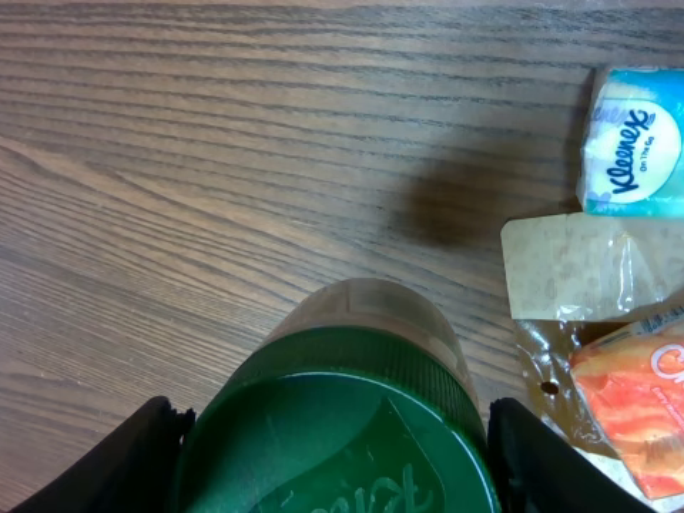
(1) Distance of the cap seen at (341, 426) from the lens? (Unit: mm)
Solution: 77 mm, roughly.
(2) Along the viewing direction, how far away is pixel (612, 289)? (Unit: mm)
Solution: Roughly 181 mm.
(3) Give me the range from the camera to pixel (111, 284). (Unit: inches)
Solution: 11 in from the camera.
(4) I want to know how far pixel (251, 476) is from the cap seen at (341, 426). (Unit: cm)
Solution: It's about 2 cm.
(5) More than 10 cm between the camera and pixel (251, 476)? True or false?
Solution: false
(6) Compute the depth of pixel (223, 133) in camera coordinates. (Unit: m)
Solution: It's about 0.23 m away.
